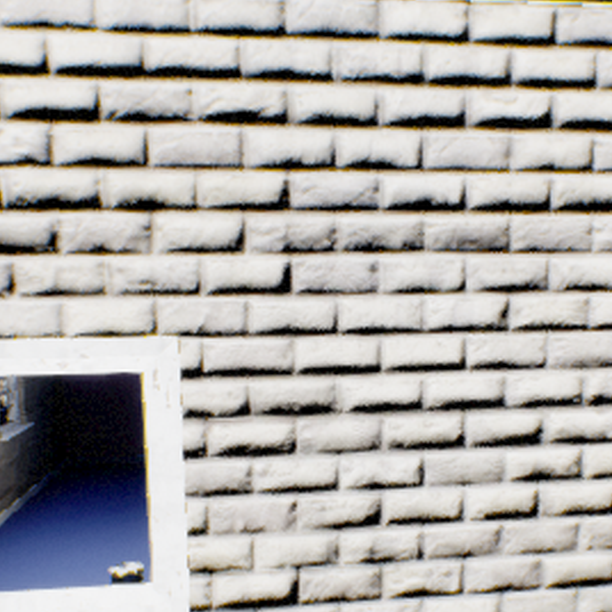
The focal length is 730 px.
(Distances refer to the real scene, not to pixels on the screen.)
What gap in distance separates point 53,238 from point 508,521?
1.57 meters

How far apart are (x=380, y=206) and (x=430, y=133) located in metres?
0.25

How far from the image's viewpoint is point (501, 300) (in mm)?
2172

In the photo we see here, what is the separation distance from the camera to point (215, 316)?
212 centimetres

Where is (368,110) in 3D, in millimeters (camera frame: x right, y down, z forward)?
(186, -539, 2145)

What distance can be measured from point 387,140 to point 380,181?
12cm

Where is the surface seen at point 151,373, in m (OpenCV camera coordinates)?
(-0.43, 0.20, 2.10)

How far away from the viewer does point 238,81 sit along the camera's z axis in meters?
2.12

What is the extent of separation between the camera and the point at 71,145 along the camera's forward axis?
6.88 feet

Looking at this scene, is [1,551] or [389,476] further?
[1,551]

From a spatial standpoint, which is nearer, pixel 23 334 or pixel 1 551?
pixel 23 334

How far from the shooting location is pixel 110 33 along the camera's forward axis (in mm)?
2101

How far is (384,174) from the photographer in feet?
7.05

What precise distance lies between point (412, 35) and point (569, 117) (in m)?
0.52

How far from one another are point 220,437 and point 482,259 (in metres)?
0.94

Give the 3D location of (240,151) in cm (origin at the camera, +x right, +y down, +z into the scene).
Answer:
(-17, -42, 212)

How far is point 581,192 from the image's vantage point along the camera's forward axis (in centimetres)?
219

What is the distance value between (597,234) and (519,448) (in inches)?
27.2

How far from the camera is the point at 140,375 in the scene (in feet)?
39.4

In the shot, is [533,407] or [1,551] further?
[1,551]

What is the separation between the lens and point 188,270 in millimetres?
2116
